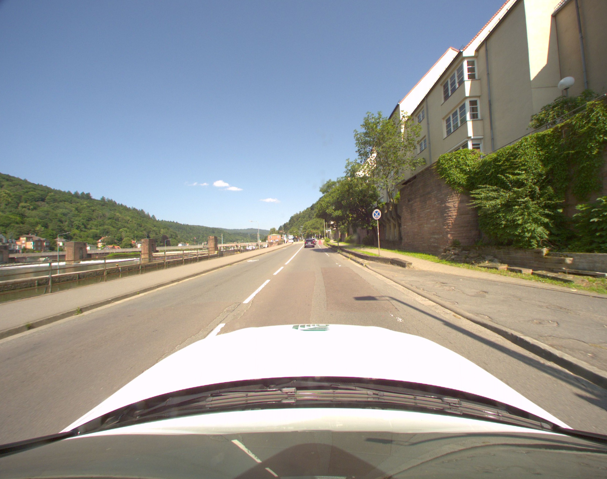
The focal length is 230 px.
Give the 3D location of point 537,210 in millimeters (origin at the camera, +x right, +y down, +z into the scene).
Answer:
(7920, -947, 7835)

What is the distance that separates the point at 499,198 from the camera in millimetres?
8821

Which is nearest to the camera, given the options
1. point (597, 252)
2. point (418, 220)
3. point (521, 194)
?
point (597, 252)

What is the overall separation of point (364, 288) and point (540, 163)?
782 centimetres

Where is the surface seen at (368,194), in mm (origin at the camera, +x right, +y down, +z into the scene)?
(6717, -4716, 25150)

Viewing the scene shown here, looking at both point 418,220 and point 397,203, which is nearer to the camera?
point 418,220

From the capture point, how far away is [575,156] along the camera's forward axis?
7.12 meters

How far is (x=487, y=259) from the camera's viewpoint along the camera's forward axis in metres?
9.39

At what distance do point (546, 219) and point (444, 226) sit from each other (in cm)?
521

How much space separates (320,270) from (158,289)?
6730 millimetres

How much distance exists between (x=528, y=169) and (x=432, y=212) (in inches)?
228

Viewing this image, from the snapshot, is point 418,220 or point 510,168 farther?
point 418,220

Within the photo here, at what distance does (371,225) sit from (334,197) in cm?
720

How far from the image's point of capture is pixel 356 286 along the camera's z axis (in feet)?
23.6

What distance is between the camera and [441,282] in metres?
7.23

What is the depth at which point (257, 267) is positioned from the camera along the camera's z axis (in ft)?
44.4

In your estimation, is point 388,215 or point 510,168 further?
point 388,215

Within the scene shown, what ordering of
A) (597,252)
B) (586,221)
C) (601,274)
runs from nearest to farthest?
(601,274) → (597,252) → (586,221)

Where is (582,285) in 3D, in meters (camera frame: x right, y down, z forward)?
(6.51, 1.12, 5.38)

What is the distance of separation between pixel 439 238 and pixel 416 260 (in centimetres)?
255

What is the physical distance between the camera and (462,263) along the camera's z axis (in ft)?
32.7

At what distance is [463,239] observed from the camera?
39.2 feet

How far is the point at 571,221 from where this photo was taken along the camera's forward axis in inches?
292
